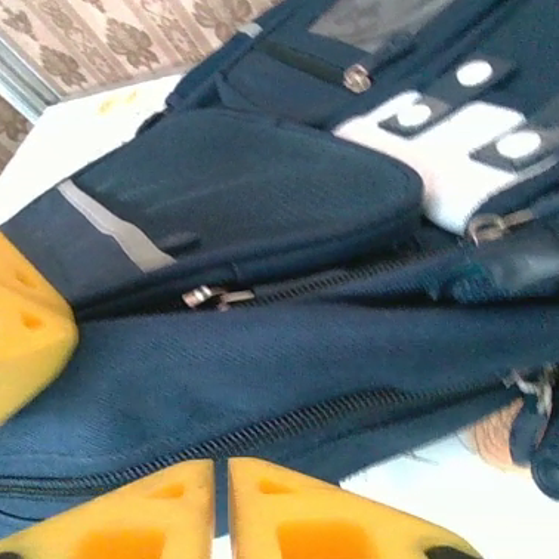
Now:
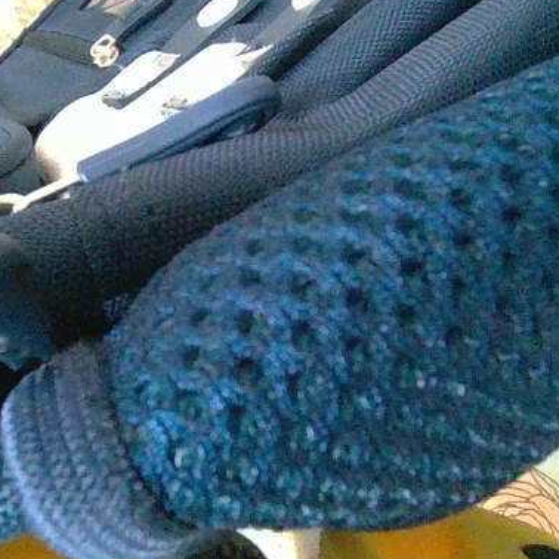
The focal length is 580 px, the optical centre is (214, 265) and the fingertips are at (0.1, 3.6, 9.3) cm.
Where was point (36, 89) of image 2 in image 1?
[286, 95]
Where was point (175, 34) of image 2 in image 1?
[433, 83]
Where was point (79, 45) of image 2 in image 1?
[322, 64]
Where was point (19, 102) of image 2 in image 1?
[271, 104]
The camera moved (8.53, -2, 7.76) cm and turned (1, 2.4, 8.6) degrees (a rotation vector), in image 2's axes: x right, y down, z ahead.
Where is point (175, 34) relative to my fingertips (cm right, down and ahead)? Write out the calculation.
In image 1: (433, 83)
Lens distortion: small
Corrected for the turn = (433, 83) rotated by (-1, -2.4, -8.6) degrees = (376, 68)
Parallax in x = 376 − 175 = 201 px
Pixels from centre = 376 − 214 = 162 px
Depth = (focal length × move right − pixels from centre × move ahead) / parallax = (580 × 8.53 − 162 × 7.76) / 201 = (4947.4 − 1257.12) / 201 = 3690.28 / 201 = 18.4 cm
Right of the camera = (x − centre x) × depth / focal length = (175 − 214) × 18.4 / 580 = -1.2 cm
Down from the camera = (y − centre y) × depth / focal length = (34 − 265) × 18.4 / 580 = -7.3 cm
From the fingertips = (right, down, depth) − fingertips = (-1.2, -7.3, 18.4) − (0.1, 3.6, 9.3) = (-1.3, -10.9, 9.1) cm
Between the fingers? no
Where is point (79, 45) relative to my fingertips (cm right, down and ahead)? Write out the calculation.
In image 1: (322, 64)
Lens distortion: small
Corrected for the turn = (322, 64) rotated by (-1, -2.4, -8.6) degrees = (267, 64)
Parallax in x = 267 − 79 = 188 px
Pixels from centre = 267 − 214 = 53 px
Depth = (focal length × move right − pixels from centre × move ahead) / parallax = (580 × 8.53 − 53 × 7.76) / 188 = (4947.4 − 411.28) / 188 = 4536.12 / 188 = 24.1 cm
Right of the camera = (x − centre x) × depth / focal length = (79 − 214) × 24.1 / 580 = -5.6 cm
Down from the camera = (y − centre y) × depth / focal length = (45 − 265) × 24.1 / 580 = -9.1 cm
From the fingertips = (right, down, depth) − fingertips = (-5.6, -9.1, 24.1) − (0.1, 3.6, 9.3) = (-5.7, -12.7, 14.8) cm
Between the fingers? no
